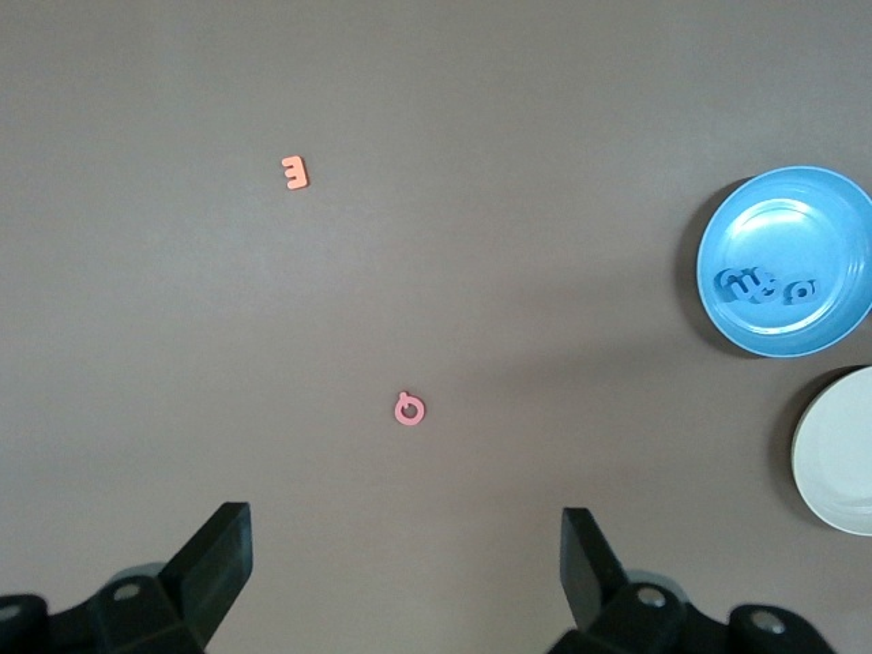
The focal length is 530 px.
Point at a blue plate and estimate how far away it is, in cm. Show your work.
Pixel: (785, 248)
Edge pixels: (784, 168), (784, 356)
Size in the image = 356 - 168 = 188 px
True size ≈ 19.6 cm
Depth = focal length · true size / size in the image = 530 · 19.6 / 188 = 55.3 cm
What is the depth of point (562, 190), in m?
0.558
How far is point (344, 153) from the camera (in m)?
0.553
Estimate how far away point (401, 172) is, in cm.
55.6
